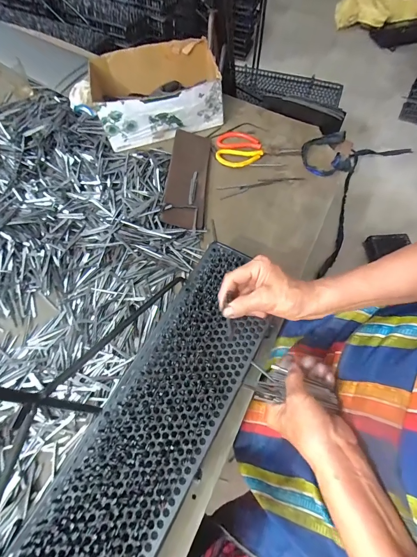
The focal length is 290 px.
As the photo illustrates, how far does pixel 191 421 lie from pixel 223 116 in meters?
0.666

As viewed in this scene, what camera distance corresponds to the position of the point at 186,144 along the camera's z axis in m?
0.684

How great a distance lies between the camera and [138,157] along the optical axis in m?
0.680

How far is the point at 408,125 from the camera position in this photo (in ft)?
4.517

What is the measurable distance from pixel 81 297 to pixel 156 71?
59.7 centimetres

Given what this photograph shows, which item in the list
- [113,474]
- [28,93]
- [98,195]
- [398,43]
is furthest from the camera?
[398,43]

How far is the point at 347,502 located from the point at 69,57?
48.48 inches

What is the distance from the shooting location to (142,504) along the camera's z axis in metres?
0.340

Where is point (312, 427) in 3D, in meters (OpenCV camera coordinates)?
(0.105, 0.149, 0.297)

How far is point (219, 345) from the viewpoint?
42.2 centimetres

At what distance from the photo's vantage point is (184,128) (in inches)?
27.59

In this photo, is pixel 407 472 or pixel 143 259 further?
pixel 143 259

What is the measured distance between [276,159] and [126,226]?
365 mm

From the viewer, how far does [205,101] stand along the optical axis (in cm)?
65.5

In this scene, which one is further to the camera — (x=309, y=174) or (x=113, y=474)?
(x=309, y=174)

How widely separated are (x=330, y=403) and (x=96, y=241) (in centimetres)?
48.1

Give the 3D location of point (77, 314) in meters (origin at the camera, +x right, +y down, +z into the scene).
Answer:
(-0.229, 0.062, 0.516)

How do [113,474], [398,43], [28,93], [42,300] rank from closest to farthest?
[113,474] < [42,300] < [28,93] < [398,43]

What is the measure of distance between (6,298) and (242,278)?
17.29 inches

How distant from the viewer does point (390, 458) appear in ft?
0.899

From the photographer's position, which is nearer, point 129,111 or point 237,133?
point 129,111

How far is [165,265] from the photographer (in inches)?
21.70

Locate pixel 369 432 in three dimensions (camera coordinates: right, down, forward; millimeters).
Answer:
(164, 157, 301)
